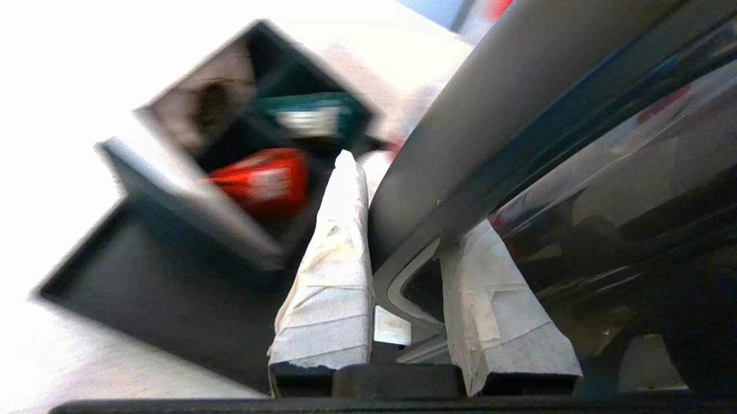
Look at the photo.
The surface at 124,45 or the surface at 369,70, farther from camera?
Answer:
surface at 369,70
ok so the surface at 49,83 and the surface at 382,57, which one is further away from the camera in this shot
Answer:
surface at 382,57
What's the 3D distance the surface at 110,333 to the surface at 418,28? (Unit: centimetres)
Answer:
48.1
Identify whichever of the surface at 418,28 and the surface at 110,333 lies farther from the camera.
Answer:
surface at 418,28
